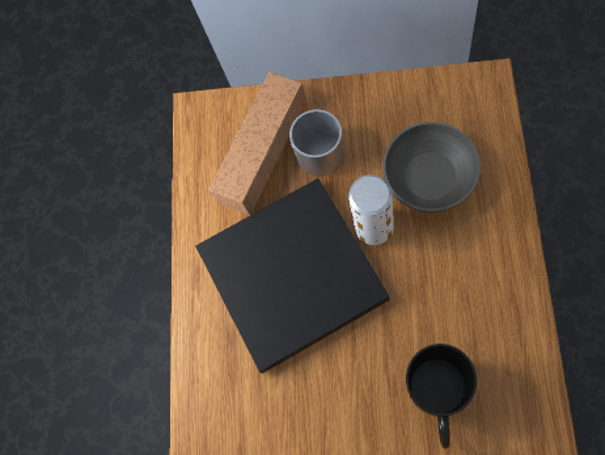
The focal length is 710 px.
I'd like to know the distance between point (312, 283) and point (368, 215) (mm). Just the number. 146
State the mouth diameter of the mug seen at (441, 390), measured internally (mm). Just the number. 76
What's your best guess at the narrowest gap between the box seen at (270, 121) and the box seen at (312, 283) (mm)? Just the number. 8
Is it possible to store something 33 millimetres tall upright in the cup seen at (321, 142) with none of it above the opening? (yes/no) yes
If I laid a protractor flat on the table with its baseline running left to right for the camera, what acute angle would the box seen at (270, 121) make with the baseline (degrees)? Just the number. 66
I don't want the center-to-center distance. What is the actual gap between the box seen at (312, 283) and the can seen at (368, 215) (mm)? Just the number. 7
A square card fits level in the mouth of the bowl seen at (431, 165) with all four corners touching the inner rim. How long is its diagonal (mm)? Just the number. 125
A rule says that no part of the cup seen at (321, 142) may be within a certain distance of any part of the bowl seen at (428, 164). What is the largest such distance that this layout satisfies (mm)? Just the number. 60
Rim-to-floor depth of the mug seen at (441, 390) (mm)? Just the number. 84
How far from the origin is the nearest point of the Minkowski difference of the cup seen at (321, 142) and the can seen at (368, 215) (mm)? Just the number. 75
